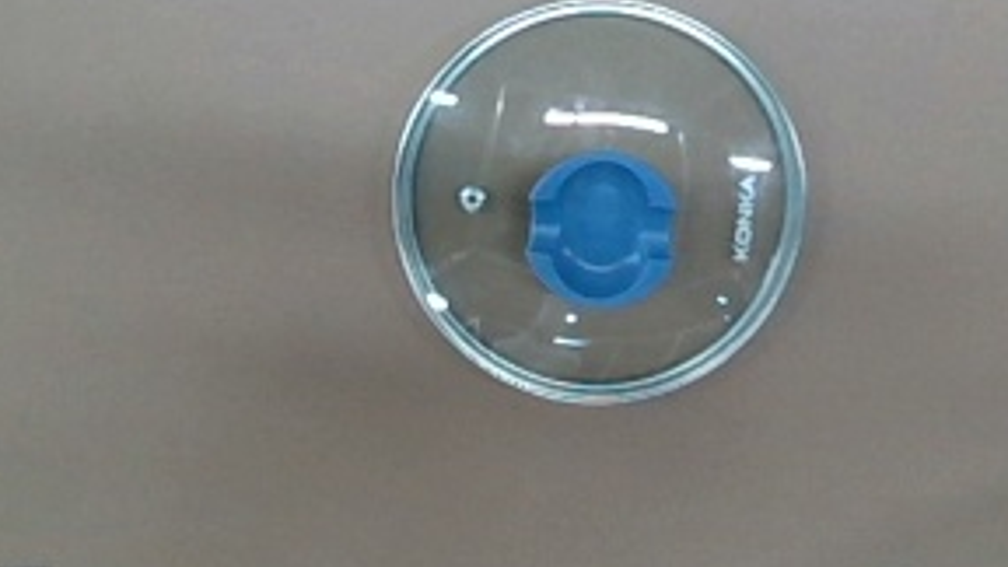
The estimated width of the lid @ (600, 180) is 171 mm.
